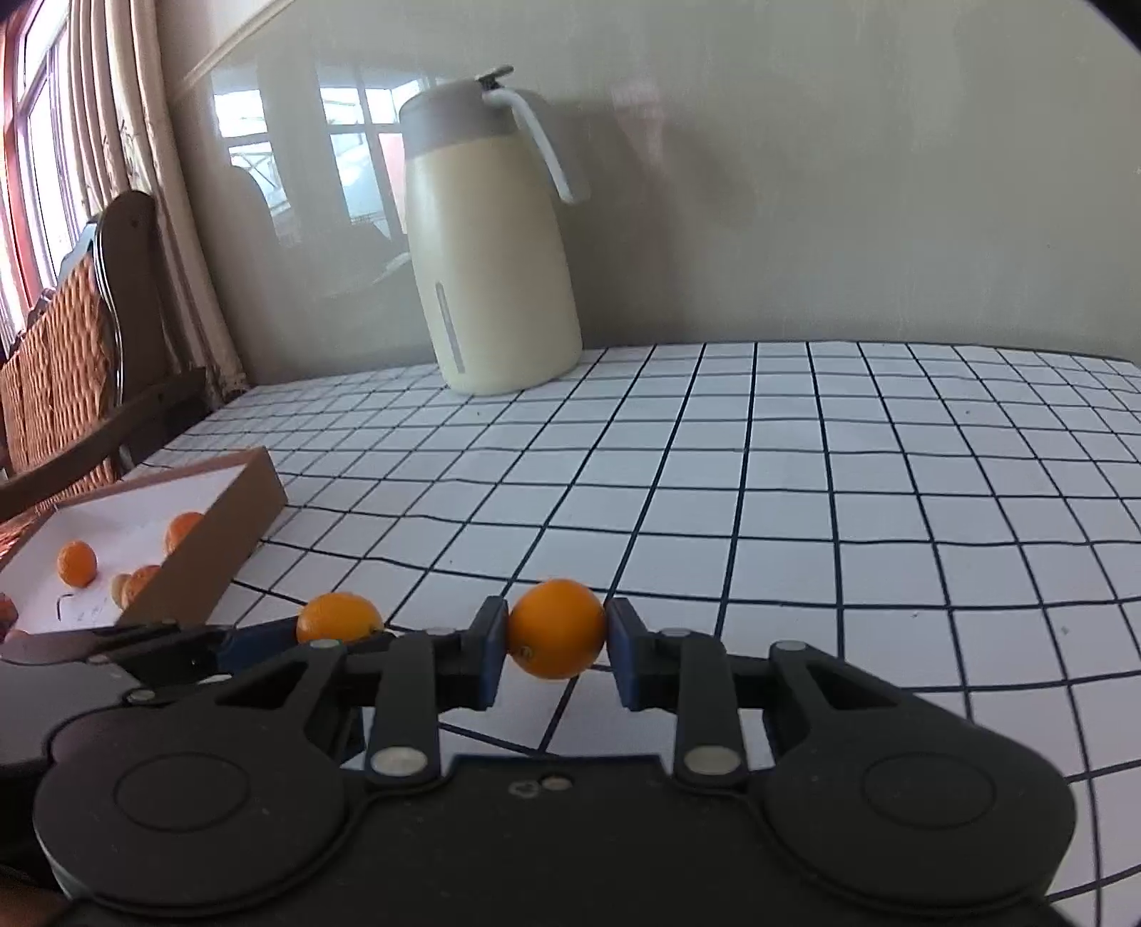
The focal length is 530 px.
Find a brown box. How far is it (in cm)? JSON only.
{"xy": [207, 548], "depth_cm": 26.0}
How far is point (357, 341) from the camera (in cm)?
64.8
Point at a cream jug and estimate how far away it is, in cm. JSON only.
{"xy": [493, 257], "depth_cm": 38.7}
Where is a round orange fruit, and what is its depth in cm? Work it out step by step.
Pixel: (558, 627)
Opposite edges: (556, 579), (556, 680)
Apparent size = 680 - 579 = 101 px
Physical size ~ 2.6 cm
Depth = focal length * physical size / apparent size = 530 * 2.6 / 101 = 13.6 cm
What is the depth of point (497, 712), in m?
0.17
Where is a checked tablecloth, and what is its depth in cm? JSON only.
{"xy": [820, 514], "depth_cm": 23.0}
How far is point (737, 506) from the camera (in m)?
0.25
